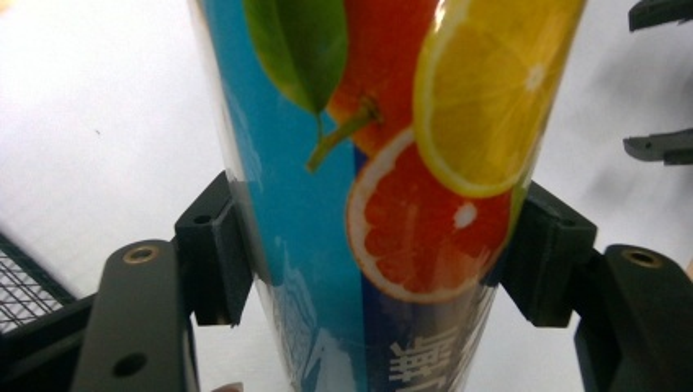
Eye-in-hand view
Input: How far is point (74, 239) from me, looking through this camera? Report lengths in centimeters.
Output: 22.7cm
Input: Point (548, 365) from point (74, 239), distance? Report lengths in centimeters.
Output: 30.5cm
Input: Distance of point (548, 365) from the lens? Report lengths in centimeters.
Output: 20.8cm
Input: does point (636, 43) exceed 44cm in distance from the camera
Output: no
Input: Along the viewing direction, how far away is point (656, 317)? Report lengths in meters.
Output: 0.055m
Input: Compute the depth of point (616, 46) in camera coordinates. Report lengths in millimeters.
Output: 265mm
